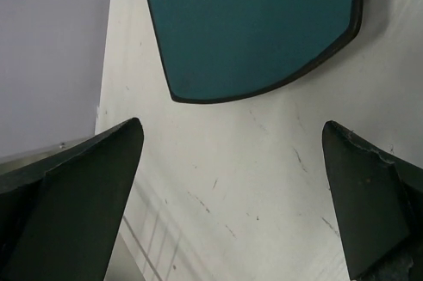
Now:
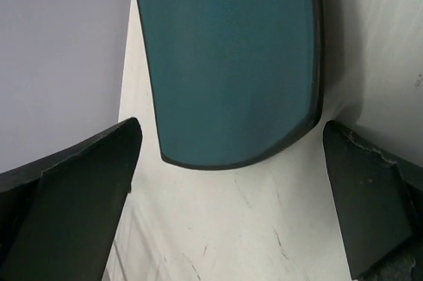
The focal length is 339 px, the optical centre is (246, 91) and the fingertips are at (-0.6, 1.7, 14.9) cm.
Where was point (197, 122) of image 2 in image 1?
[212, 58]
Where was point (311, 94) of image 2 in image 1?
[350, 12]
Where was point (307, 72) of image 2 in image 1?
out of view
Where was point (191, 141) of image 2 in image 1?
[205, 77]
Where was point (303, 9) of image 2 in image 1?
out of view
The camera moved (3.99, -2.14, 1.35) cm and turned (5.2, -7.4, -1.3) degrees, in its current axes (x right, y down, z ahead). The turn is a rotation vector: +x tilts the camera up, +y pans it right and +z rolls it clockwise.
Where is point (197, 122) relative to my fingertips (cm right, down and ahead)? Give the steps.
In image 1: (212, 58)
Lens distortion: small
Corrected for the turn = (212, 58) rotated by (-5.2, 7.4, 1.3) degrees = (256, 89)
Parallax in x = 256 - 197 = 59 px
Pixels from centre = 256 - 246 = 10 px
Depth = (focal length * move right - pixels from centre * move ahead) / parallax = (339 * 3.99 - 10 * 1.35) / 59 = (1352.61 - 13.5) / 59 = 1339.11 / 59 = 22.7 cm
Right of the camera = (x - centre x) * depth / focal length = (197 - 246) * 22.7 / 339 = -3.3 cm
Down from the camera = (y - centre y) * depth / focal length = (122 - 91) * 22.7 / 339 = 2.1 cm
From the fingertips = (right, down, depth) - fingertips = (-3.3, 2.1, 22.7) - (-0.6, 1.7, 14.9) = (-2.7, 0.4, 7.8) cm
Between the fingers? no
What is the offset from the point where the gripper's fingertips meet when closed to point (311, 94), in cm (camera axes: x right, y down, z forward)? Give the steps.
In image 1: (350, 12)
Lens distortion: small
Corrected for the turn = (350, 12) rotated by (-5.2, 7.4, 1.3) degrees = (399, 44)
Parallax in x = 399 - 311 = 88 px
Pixels from centre = 399 - 246 = 153 px
Depth = (focal length * move right - pixels from centre * move ahead) / parallax = (339 * 3.99 - 153 * 1.35) / 88 = (1352.61 - 206.55) / 88 = 1146.06 / 88 = 13.0 cm
Right of the camera = (x - centre x) * depth / focal length = (311 - 246) * 13.0 / 339 = 2.5 cm
Down from the camera = (y - centre y) * depth / focal length = (94 - 91) * 13.0 / 339 = 0.1 cm
From the fingertips = (right, down, depth) - fingertips = (2.5, 0.1, 13.0) - (-0.6, 1.7, 14.9) = (3.1, -1.6, -1.9) cm
Between the fingers? no
